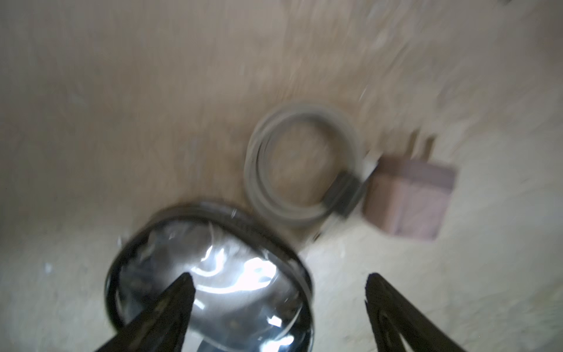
Estimate depth: the spot at [206, 104]. Give it in millimeters. Answer: 111 millimetres
Which is nearest the camera out of the spot at [65, 172] and the spot at [367, 327]? Answer: the spot at [65, 172]
70 millimetres: is the spot at [237, 188] farther than that from the camera? Return a boolean. Answer: true
What's the range from the camera to the spot at [483, 303] (millimeters)? Answer: 172 millimetres
Of the spot at [272, 175] and the spot at [443, 302], which sits deeper in the scene? Answer: the spot at [443, 302]
Straight-line distance, the spot at [237, 188] to the spot at [206, 104] (millimeters)? Answer: 48 millimetres
